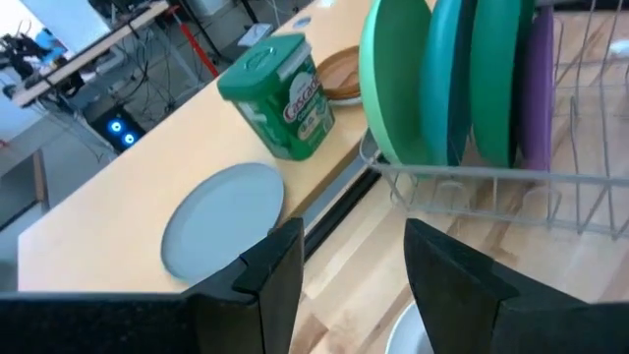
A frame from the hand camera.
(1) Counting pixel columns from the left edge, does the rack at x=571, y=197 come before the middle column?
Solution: no
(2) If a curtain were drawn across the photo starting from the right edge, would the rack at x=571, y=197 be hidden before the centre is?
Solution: yes
